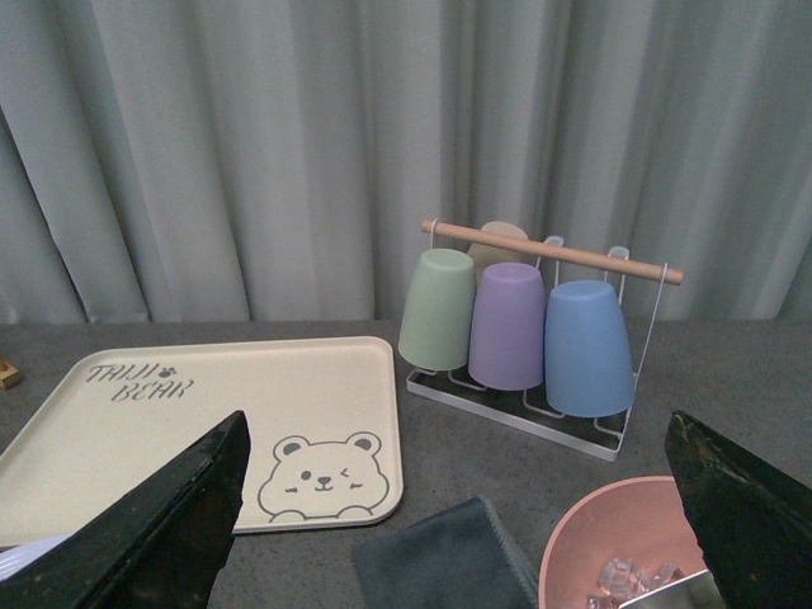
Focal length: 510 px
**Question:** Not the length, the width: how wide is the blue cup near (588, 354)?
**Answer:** I'd estimate 7 centimeters.

